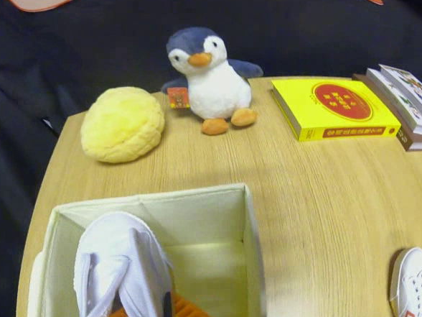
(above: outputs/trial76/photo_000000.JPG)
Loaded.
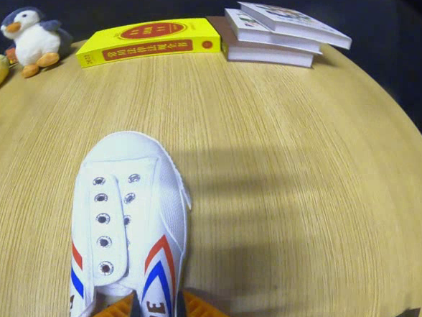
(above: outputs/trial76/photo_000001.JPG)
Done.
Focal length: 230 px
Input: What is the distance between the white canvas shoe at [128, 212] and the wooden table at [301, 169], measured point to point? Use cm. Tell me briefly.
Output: Looks like 16.8 cm.
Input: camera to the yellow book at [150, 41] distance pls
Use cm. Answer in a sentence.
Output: I'd say 35.9 cm.
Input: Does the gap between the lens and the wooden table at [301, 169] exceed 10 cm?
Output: yep
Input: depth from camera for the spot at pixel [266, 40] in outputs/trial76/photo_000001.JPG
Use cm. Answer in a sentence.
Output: I'd estimate 33.9 cm.
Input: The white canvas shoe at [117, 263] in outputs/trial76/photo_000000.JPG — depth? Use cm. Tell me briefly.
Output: Around 11.4 cm.
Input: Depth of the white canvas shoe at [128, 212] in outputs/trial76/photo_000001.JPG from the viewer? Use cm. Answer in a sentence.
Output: I'd estimate 14.1 cm.
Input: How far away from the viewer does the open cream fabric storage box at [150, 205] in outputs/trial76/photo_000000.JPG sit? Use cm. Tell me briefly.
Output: Roughly 20.2 cm from the viewpoint.
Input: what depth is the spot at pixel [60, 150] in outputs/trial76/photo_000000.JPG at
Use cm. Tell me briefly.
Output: Close to 50.7 cm.
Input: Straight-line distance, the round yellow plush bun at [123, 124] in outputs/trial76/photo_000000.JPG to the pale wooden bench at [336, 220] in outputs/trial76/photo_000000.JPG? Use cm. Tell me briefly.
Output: Roughly 38.2 cm.
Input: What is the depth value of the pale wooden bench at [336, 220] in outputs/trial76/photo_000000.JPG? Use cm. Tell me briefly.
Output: 31.7 cm from the camera.
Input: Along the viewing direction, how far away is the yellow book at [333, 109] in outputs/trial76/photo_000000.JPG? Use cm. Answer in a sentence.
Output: The yellow book at [333, 109] in outputs/trial76/photo_000000.JPG sits about 42.4 cm away.
